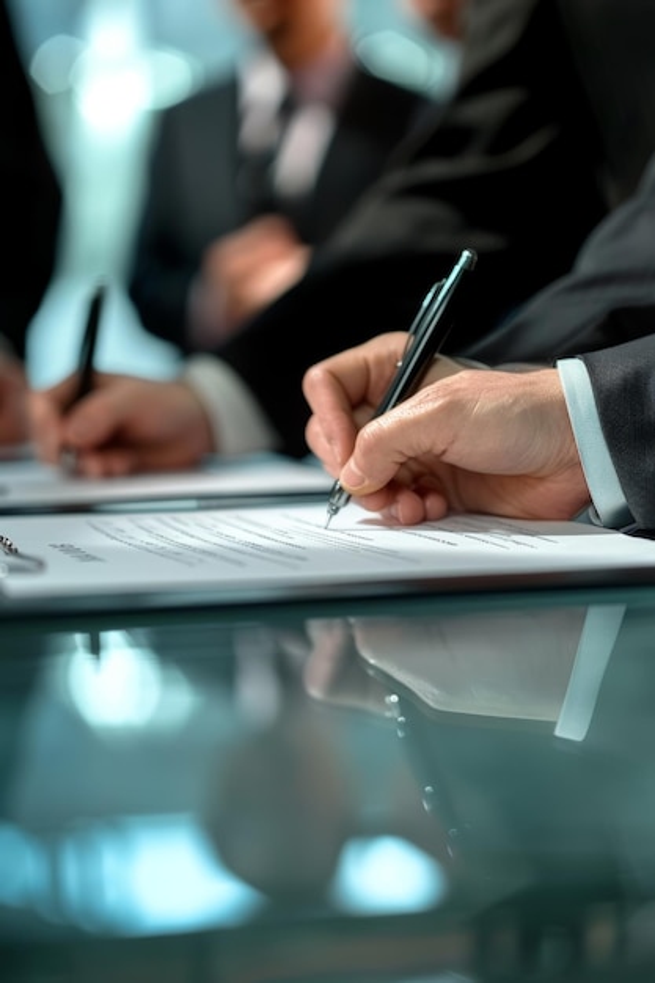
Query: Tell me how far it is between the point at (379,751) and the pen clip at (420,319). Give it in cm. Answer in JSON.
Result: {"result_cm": 37.3}
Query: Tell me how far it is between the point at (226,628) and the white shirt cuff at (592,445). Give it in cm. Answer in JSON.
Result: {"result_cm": 22.1}
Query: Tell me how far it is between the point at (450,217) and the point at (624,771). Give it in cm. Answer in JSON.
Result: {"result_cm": 70.0}
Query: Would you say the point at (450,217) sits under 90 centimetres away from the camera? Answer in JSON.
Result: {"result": false}
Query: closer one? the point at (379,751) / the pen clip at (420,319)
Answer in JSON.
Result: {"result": "point at (379,751)"}
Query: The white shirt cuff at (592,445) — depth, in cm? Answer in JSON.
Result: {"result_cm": 80.6}
